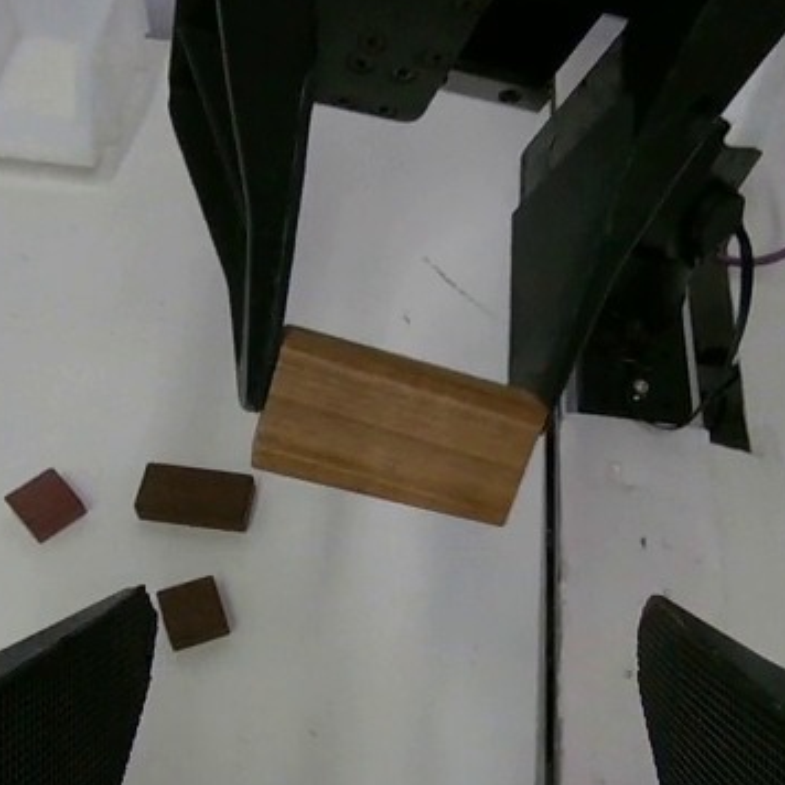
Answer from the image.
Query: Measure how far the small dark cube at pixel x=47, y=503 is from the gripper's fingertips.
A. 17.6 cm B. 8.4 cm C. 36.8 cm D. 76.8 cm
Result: C
